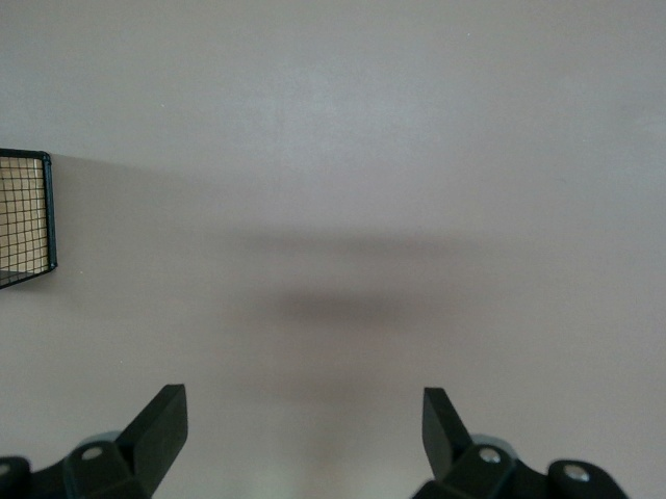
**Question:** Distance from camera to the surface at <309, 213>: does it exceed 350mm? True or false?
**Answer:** True

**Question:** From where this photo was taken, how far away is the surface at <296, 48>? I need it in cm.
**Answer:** Around 49.6cm

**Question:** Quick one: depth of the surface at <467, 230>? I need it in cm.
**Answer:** Around 53.8cm

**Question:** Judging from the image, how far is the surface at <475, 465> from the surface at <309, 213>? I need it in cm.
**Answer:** Around 45.1cm

